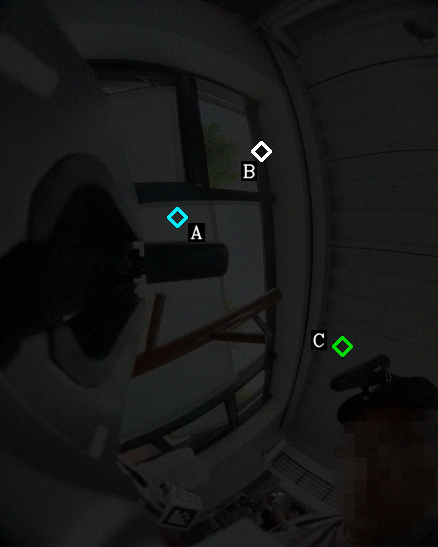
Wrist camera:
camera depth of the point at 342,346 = 124.3 cm
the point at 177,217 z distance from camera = 85.3 cm
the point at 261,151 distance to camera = 107.9 cm
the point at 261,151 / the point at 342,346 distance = 202.0 cm
